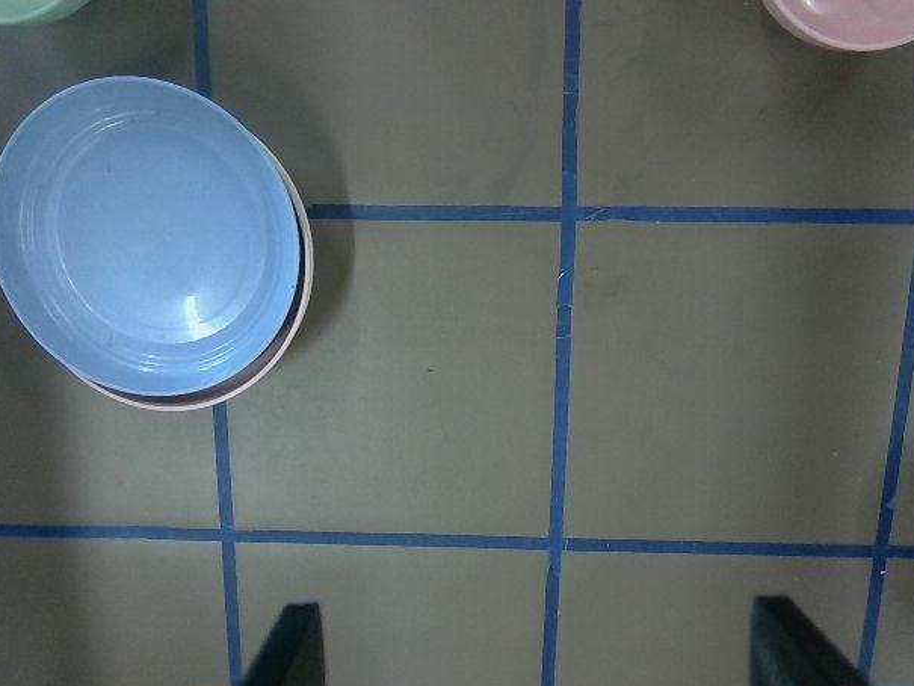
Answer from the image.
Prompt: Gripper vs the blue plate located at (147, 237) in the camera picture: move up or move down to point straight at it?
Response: up

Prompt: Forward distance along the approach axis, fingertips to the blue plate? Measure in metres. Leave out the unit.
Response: 0.325

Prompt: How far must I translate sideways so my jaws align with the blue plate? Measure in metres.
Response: left: 0.240

